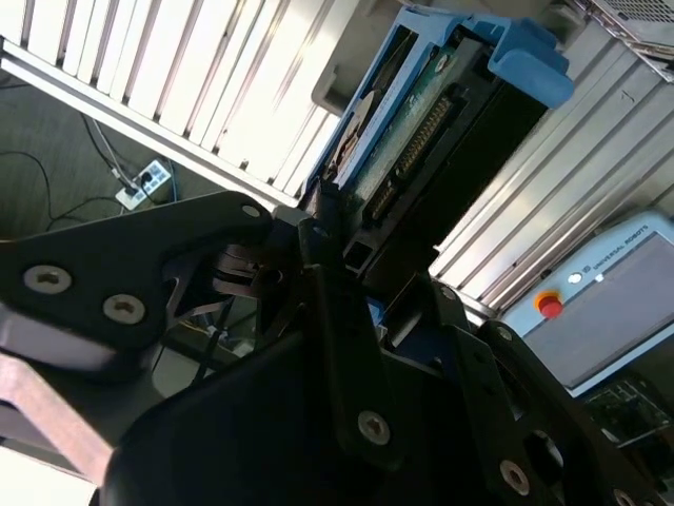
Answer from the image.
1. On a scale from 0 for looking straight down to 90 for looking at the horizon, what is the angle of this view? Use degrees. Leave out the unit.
33
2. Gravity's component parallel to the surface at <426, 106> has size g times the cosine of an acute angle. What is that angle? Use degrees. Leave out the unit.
1
